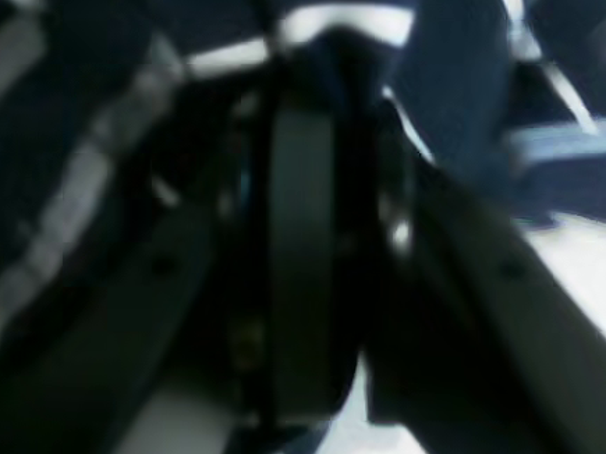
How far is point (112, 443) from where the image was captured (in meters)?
0.06

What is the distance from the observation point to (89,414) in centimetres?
6.5

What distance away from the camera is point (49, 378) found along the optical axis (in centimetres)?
6.9

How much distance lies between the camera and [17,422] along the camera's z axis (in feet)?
0.21

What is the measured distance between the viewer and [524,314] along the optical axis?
74 millimetres

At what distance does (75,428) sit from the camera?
63mm

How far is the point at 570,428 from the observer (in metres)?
0.06

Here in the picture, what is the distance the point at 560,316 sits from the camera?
0.244 ft

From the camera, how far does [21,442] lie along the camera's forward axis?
0.202 feet
